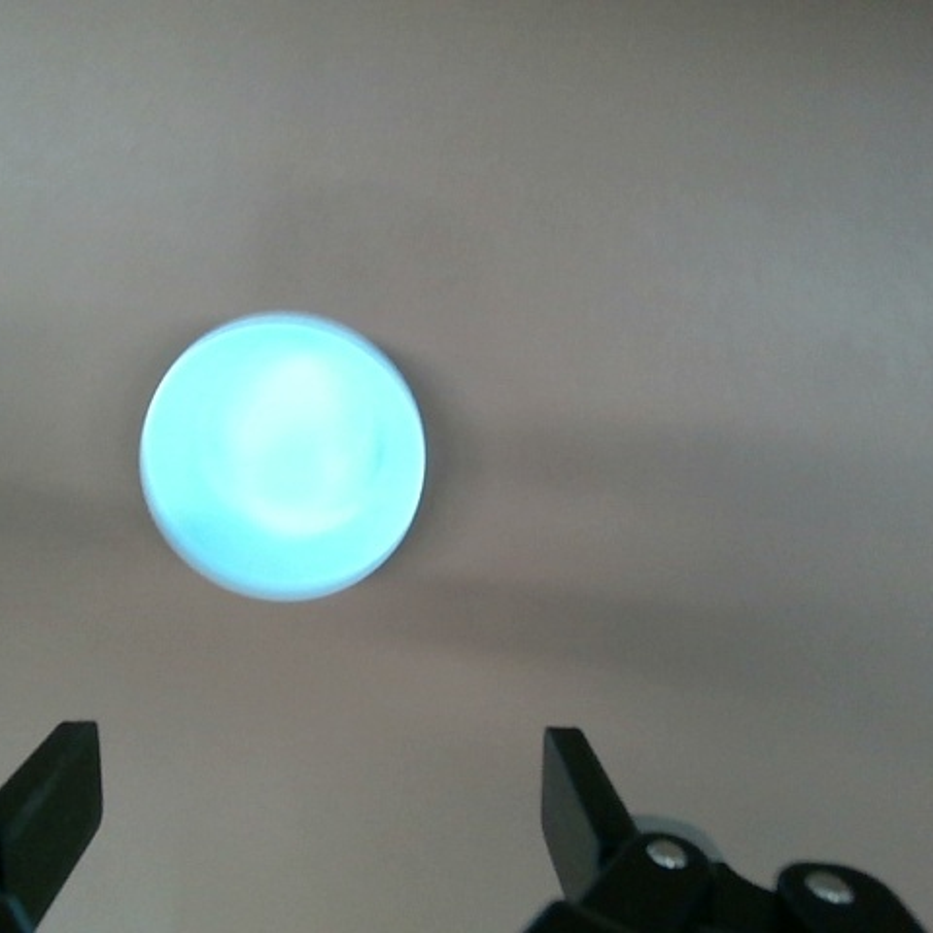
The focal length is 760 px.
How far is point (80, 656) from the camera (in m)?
0.381
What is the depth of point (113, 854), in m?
0.403
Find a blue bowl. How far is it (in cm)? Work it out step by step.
Position in the image: (282, 457)
Opposite edges: (140, 441), (424, 473)
Span in the image = √((424 − 140)² + (473 − 441)²) = 286 px
Physical span ≈ 12.1 cm
Distance from the camera = focal length × physical span / span in the image = 760 × 12.1 / 286 = 32.2 cm
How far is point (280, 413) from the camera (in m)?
0.338
